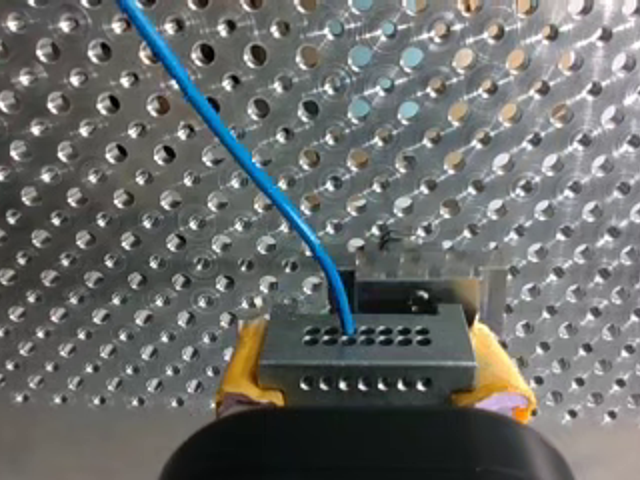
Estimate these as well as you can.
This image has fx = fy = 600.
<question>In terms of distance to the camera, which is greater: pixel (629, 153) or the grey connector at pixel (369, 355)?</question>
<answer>pixel (629, 153)</answer>
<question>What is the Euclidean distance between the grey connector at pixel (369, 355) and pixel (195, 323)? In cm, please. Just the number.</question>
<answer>19.4</answer>
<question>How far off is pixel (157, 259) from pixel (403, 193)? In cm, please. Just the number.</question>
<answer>11.7</answer>
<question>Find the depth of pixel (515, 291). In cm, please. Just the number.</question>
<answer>27.2</answer>
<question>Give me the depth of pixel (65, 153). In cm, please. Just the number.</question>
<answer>26.3</answer>
